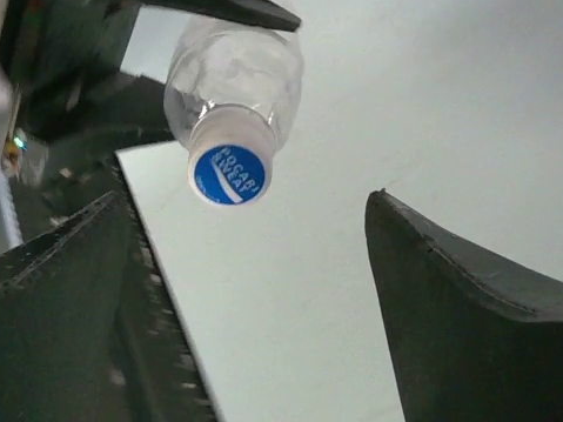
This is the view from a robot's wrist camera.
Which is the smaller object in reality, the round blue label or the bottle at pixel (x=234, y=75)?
round blue label

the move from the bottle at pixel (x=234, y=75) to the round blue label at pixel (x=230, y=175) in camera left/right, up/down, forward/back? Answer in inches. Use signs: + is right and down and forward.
0.0, 1.5, -1.2

